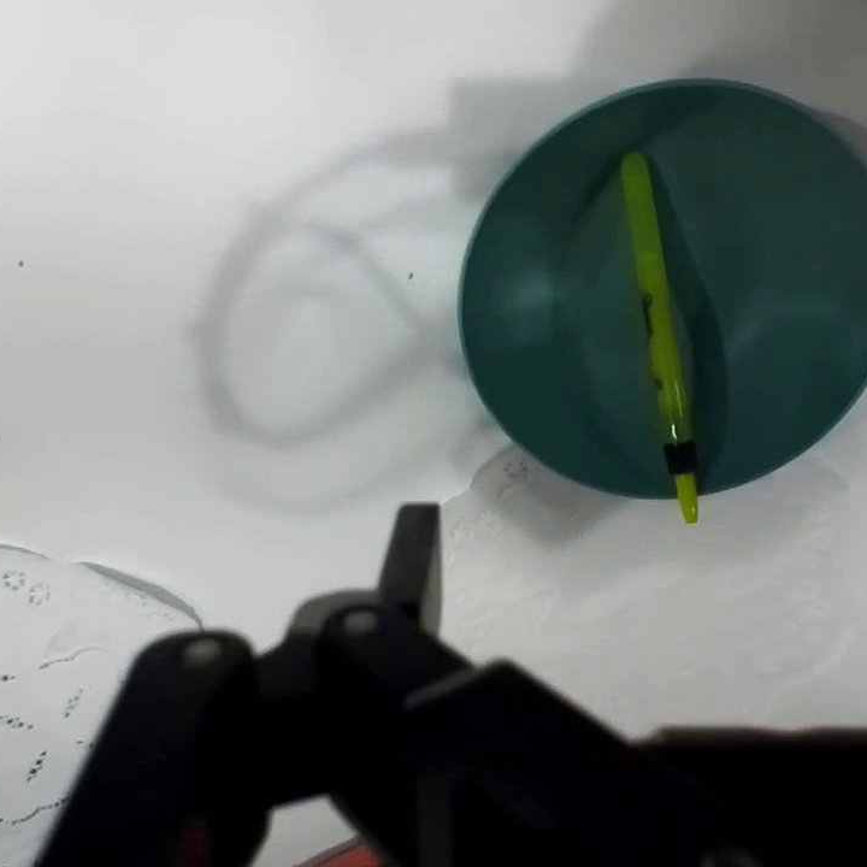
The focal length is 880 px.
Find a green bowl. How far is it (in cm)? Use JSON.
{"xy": [773, 206], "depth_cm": 38.2}
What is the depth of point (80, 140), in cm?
36.8
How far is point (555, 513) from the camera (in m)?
0.464
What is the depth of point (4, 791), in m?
0.511
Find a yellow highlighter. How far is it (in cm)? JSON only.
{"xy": [633, 164], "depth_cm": 37.6}
